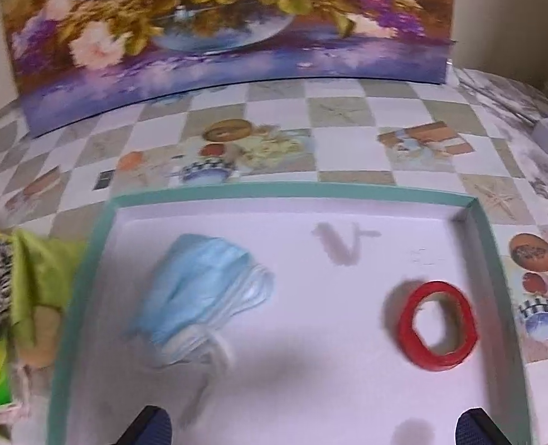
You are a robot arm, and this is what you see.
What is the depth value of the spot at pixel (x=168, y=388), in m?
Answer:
~0.19 m
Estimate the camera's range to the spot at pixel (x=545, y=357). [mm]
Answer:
~177 mm
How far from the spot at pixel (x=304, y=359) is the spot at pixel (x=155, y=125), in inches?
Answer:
~12 in
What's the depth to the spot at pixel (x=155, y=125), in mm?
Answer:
~372 mm
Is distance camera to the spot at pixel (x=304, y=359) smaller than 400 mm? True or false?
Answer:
true
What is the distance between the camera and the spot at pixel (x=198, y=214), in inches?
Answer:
~11 in
